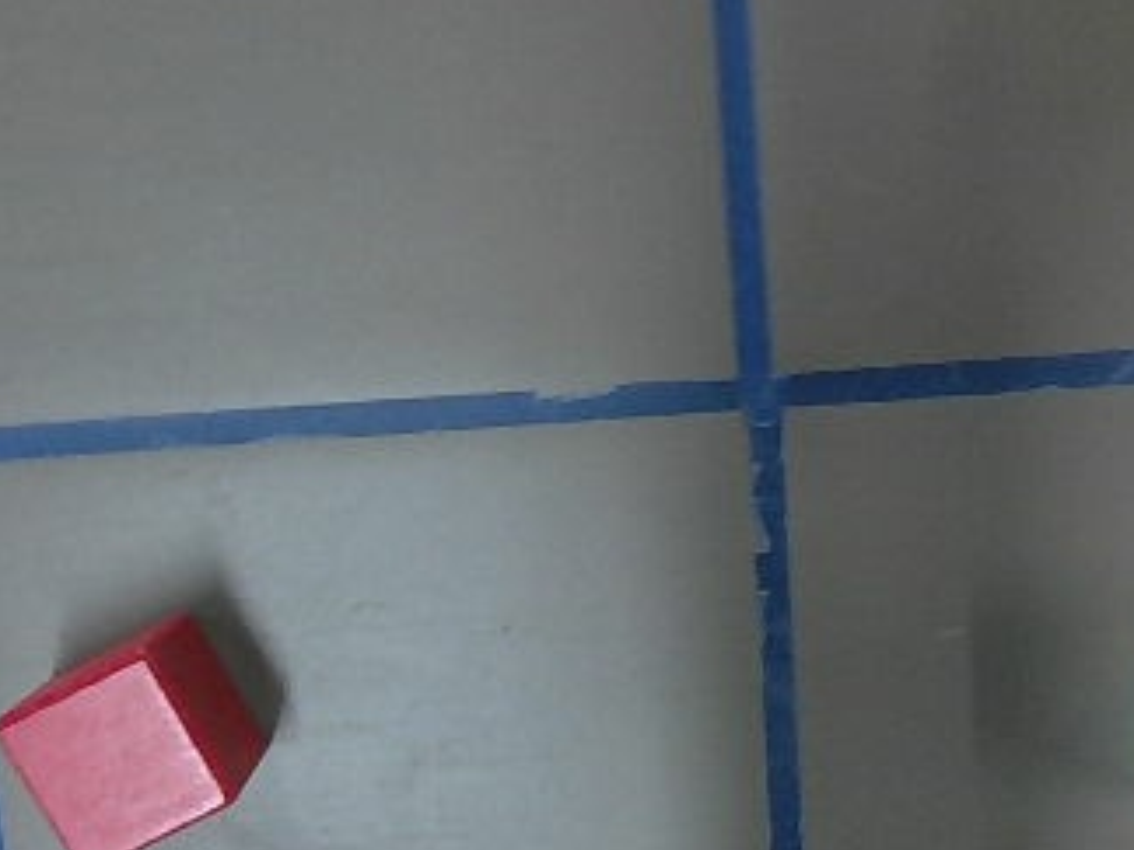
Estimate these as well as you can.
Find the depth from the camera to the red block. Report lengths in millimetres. 433
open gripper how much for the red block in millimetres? 63
